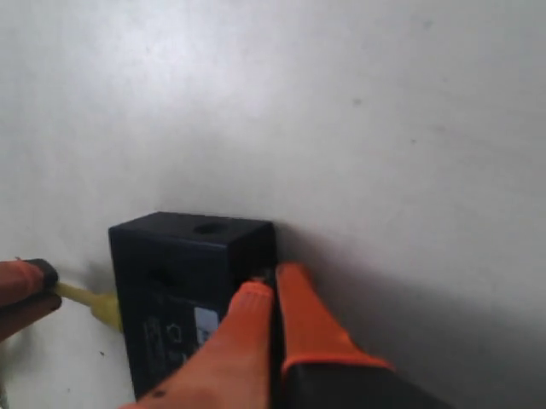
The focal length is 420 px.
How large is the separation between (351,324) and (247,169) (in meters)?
0.063

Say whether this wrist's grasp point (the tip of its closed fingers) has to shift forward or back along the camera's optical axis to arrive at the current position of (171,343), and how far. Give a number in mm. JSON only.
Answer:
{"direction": "forward", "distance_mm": 18}

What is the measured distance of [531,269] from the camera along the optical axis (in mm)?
106

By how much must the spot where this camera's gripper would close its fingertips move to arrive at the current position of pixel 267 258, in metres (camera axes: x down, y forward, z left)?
(-0.010, 0.018, 0.003)

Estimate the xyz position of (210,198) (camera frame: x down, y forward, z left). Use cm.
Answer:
(0.5, 16.4, 2.4)

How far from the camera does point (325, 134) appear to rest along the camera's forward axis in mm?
132

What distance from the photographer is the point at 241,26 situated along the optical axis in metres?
0.143

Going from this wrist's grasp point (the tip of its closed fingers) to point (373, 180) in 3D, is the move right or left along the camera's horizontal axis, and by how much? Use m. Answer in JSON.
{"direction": "right", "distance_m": 0.029}

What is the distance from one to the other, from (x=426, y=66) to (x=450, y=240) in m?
0.047

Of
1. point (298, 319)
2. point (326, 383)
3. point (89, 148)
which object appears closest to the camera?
point (326, 383)

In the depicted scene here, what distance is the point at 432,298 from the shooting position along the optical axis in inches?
4.77

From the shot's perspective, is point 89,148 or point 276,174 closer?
point 276,174

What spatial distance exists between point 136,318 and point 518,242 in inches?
4.73

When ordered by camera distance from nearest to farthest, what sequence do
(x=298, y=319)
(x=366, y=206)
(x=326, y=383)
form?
(x=326, y=383) → (x=298, y=319) → (x=366, y=206)

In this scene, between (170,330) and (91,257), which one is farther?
(91,257)

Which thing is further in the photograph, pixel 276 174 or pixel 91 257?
pixel 91 257

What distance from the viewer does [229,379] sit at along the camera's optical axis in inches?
2.61

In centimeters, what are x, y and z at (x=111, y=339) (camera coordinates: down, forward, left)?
(7.8, 21.5, 8.2)

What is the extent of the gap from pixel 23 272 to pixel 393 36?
0.590 ft

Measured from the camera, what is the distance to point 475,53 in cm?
10.5

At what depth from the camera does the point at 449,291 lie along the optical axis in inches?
4.65

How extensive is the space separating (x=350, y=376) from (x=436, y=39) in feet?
0.281

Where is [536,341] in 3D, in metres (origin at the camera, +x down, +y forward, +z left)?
(0.039, 0.107, -0.067)

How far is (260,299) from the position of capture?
9.7cm

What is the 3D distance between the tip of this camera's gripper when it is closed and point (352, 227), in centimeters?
3.4

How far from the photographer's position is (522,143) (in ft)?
0.337

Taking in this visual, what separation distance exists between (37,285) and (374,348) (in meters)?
0.152
